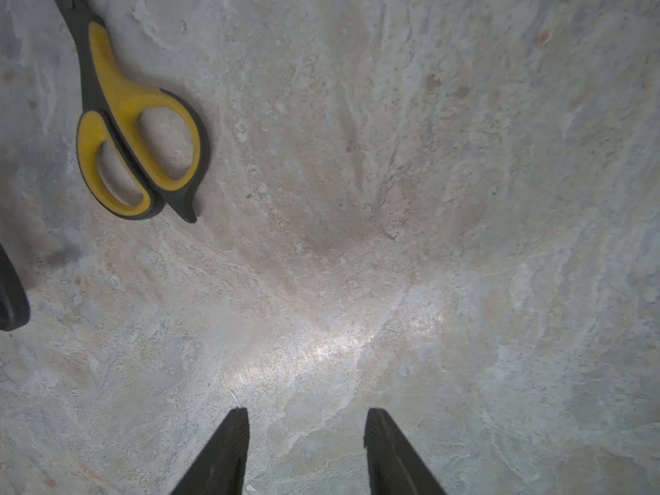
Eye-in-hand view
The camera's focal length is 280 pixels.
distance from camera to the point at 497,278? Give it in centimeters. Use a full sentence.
The distance between the lens and the point at 497,278 is 14.6 cm.

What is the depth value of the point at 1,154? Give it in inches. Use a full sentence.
In camera coordinates, the point at 1,154 has a depth of 5.8 in.

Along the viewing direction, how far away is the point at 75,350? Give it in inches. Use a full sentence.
The point at 75,350 is at a depth of 6.8 in.

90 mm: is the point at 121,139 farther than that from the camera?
yes

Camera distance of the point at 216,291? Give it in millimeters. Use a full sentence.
The camera sees the point at 216,291 at a depth of 157 mm.

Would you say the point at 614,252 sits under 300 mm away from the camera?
yes

